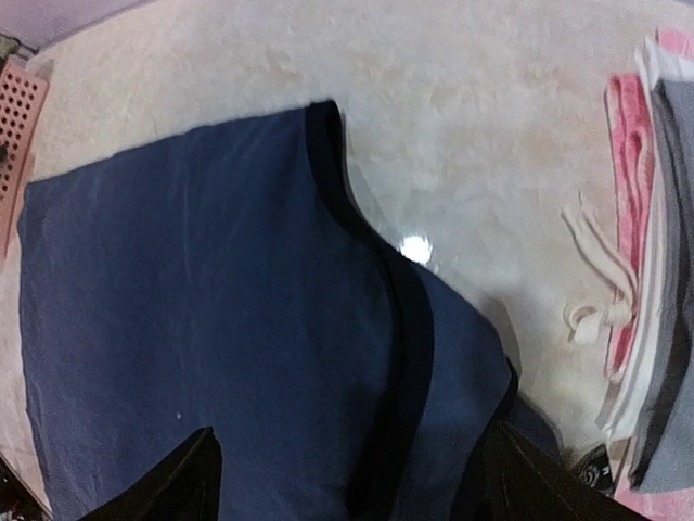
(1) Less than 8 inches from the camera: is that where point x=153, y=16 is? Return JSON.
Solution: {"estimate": false}
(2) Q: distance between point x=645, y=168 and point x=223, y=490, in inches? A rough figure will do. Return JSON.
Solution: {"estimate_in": 14}
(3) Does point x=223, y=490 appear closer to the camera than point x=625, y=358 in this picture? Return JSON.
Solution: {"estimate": false}
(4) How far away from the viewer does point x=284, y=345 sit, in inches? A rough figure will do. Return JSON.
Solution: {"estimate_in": 9}
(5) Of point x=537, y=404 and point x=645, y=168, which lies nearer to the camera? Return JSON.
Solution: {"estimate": "point x=645, y=168"}
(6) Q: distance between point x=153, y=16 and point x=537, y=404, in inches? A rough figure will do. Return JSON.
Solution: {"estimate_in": 20}
